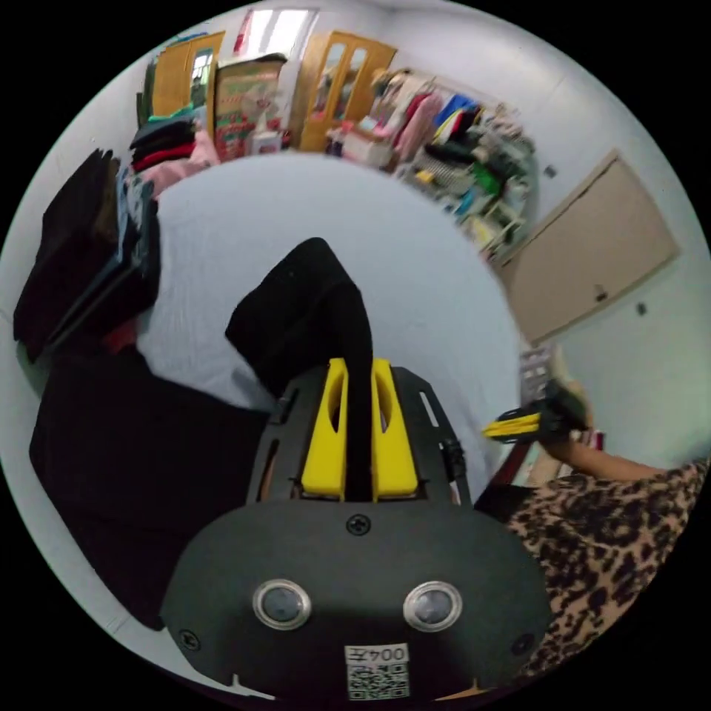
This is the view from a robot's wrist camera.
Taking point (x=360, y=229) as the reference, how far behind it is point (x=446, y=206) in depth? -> 91.9 centimeters
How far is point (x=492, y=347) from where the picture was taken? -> 55.0 centimeters
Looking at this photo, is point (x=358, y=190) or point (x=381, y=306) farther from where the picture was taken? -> point (x=358, y=190)
